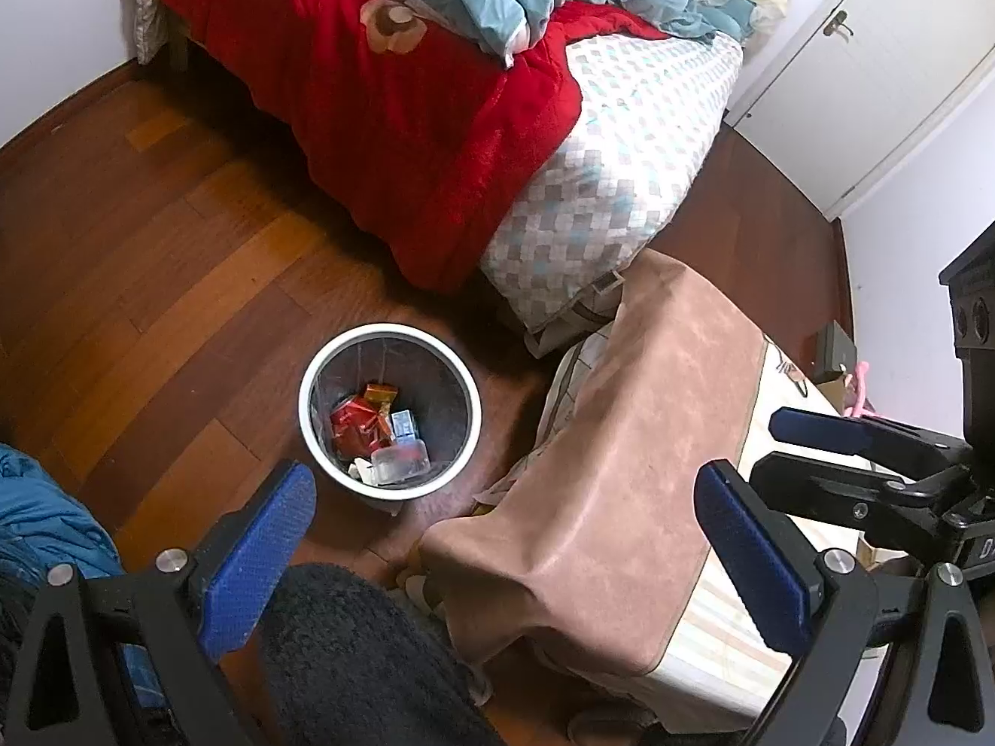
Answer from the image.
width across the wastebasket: 9.6 inches
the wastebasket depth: 20.8 inches
